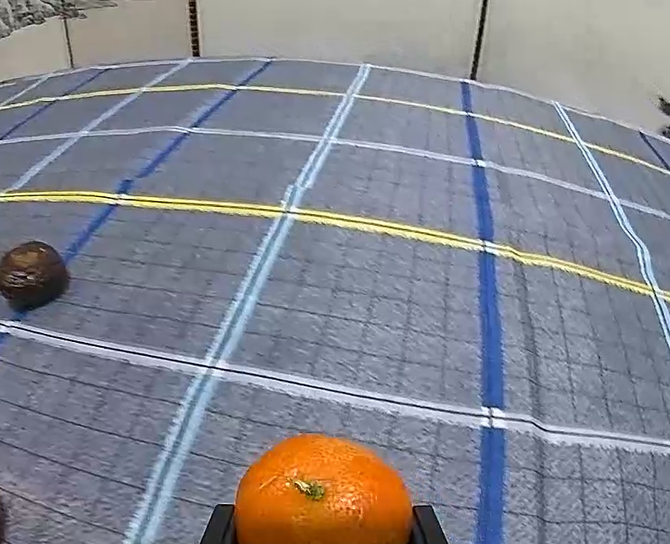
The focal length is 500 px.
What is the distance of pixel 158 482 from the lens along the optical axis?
0.464 ft

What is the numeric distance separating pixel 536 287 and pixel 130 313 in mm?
187

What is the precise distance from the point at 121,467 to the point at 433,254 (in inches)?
6.70

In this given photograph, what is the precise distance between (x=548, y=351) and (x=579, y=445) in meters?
0.047

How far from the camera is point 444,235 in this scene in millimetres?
257

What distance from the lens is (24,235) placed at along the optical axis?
0.253 meters

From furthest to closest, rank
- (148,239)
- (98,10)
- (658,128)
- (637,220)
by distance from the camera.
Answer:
(98,10), (658,128), (637,220), (148,239)

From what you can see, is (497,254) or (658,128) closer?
(497,254)

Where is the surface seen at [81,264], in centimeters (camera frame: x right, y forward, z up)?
(-12.6, 22.9, 0.9)

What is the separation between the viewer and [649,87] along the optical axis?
67.1 cm

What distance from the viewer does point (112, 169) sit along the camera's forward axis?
311mm

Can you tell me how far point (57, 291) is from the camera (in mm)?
208

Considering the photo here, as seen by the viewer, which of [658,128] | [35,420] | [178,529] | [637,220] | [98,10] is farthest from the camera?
[98,10]

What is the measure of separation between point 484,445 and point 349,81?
0.398 m

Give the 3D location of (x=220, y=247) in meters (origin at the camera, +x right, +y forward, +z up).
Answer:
(-0.055, 0.240, 0.013)

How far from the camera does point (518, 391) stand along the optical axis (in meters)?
0.178

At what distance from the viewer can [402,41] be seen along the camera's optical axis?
2.621 feet

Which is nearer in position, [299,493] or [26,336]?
[299,493]

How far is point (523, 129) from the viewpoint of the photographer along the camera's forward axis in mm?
406

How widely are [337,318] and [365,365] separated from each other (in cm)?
2.7

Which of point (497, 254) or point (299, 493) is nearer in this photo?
point (299, 493)

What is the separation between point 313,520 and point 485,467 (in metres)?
0.085

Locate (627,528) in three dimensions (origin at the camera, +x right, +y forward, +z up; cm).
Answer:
(10.2, 13.3, -8.1)
